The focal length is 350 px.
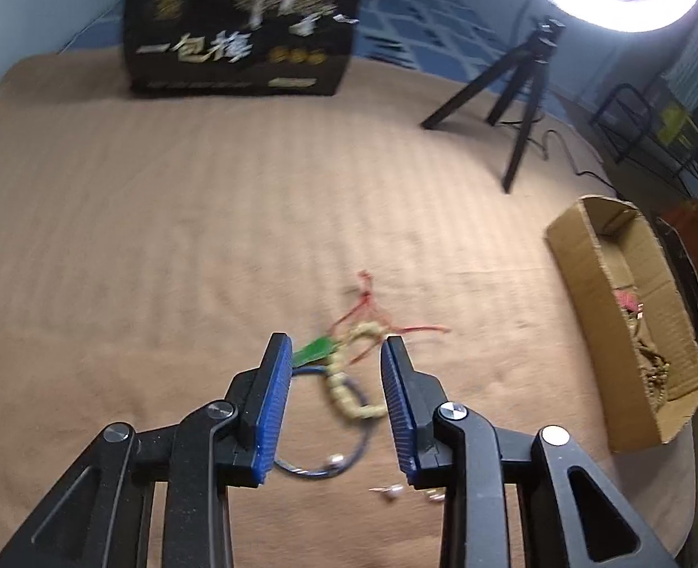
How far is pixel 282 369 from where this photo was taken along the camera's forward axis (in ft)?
0.34

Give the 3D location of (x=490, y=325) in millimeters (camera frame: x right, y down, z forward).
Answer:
(115, 34, 264)

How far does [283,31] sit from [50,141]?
0.851 ft

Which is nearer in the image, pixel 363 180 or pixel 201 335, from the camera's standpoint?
pixel 201 335

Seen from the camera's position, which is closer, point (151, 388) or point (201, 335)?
point (151, 388)

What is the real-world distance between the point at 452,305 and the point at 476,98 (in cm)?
37.0

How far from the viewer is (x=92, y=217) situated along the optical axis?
8.33 inches

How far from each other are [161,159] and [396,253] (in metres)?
0.21

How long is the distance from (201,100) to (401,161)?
0.22 m

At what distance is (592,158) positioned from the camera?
1.648 ft

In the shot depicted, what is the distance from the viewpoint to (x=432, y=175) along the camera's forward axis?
1.081 ft

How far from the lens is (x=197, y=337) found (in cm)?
20.2

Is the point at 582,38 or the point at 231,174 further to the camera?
the point at 582,38

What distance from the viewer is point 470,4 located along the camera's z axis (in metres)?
1.15

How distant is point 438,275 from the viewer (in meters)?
0.27

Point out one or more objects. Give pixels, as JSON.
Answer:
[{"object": "cream bead bracelet", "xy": [347, 381]}]

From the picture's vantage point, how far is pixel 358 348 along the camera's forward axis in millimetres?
228

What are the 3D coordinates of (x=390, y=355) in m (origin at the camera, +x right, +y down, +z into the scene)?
(0.013, 0.023, 0.108)
